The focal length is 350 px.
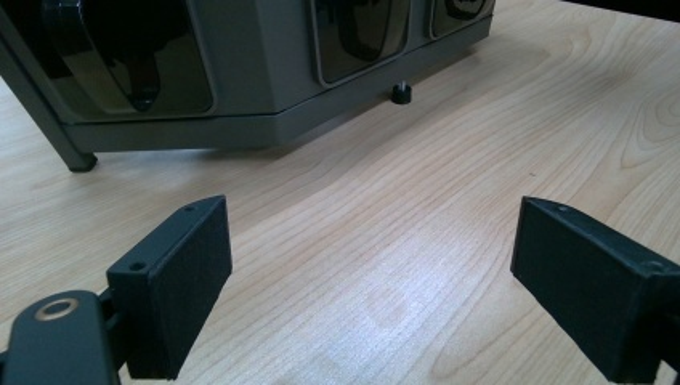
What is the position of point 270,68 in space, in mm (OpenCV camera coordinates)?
(-29, -52, 145)

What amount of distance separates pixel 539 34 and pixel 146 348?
39.2 centimetres

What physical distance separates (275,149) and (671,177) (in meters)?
0.202

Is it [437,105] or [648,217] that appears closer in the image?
[648,217]

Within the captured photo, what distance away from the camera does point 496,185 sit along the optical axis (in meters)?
0.168

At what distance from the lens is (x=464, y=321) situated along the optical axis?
0.382 ft

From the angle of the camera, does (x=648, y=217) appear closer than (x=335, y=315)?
No

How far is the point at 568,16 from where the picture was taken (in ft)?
1.203

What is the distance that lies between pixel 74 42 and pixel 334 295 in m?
0.125

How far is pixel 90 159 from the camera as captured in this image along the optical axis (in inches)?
7.10

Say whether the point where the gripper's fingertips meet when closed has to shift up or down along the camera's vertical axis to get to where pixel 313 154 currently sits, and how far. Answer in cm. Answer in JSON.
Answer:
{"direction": "up", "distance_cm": 2.8}

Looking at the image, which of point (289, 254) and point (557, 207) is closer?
point (557, 207)

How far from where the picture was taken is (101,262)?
13.6 cm

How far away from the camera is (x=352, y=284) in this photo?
127 millimetres

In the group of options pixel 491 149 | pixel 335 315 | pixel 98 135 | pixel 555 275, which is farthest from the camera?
pixel 491 149

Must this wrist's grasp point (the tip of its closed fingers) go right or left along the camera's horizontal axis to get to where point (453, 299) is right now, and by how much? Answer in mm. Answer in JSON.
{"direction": "right", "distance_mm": 30}

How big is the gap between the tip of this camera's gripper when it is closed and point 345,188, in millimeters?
55

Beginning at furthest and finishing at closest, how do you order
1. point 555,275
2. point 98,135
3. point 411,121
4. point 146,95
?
point 411,121
point 98,135
point 146,95
point 555,275

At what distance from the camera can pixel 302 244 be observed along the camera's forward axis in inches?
5.59

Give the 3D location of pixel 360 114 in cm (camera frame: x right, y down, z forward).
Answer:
(1.3, -4.9, 22.0)

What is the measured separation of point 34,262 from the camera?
0.450 ft

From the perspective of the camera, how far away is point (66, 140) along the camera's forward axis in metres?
0.168

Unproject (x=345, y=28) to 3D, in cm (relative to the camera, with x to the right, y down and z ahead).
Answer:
(0.3, -7.5, 15.8)

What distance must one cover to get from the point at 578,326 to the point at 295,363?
0.076m

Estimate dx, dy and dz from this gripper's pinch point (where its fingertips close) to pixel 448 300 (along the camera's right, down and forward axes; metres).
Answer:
(0.028, 0.030, 0.009)

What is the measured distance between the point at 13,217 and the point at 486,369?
203 mm

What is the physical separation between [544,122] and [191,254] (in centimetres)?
21.5
